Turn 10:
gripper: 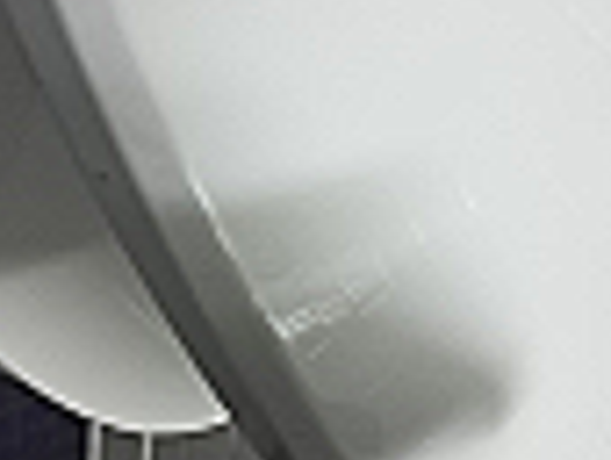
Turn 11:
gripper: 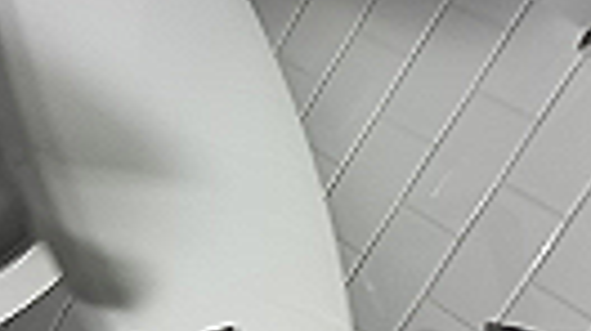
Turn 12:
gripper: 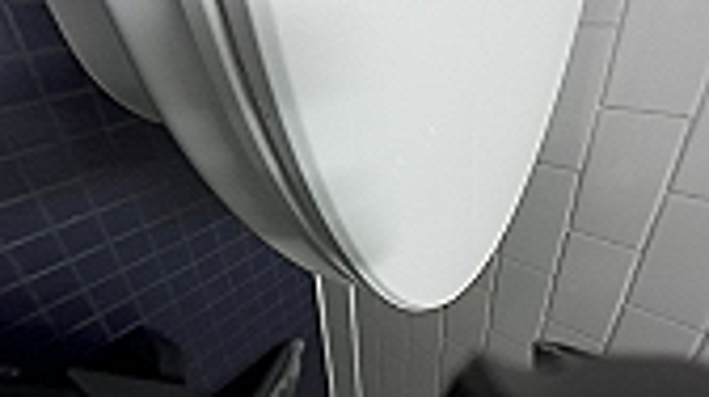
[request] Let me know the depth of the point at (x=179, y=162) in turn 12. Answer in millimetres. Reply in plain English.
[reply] Estimated at 606mm.
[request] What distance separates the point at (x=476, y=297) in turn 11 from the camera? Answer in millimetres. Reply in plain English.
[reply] The point at (x=476, y=297) in turn 11 sits about 438mm away.
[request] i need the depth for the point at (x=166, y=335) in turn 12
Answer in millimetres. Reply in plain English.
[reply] It's roughly 673mm from the lens.
